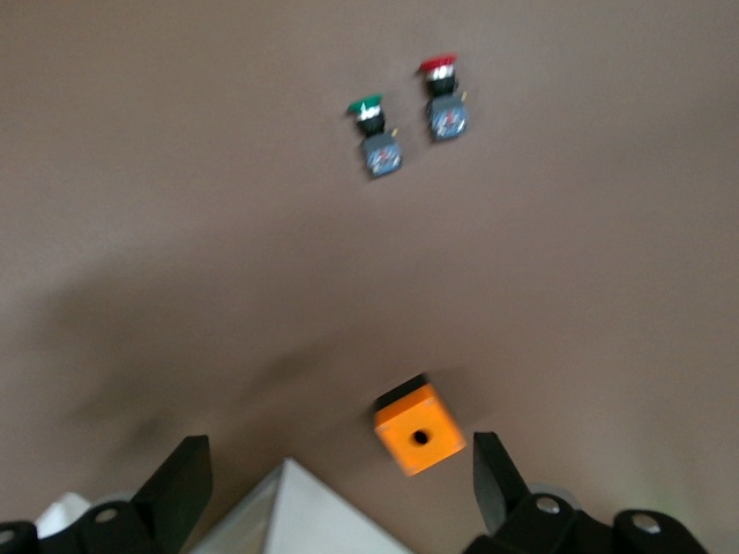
After a 200 millimetres push forward along its pointing axis, is the end effector still shy of the orange box at (417, 427)? Write 1 for yes and 0 for no.

1

Where does the orange box at (417, 427) sit, left or right, with respect to the gripper?

Right

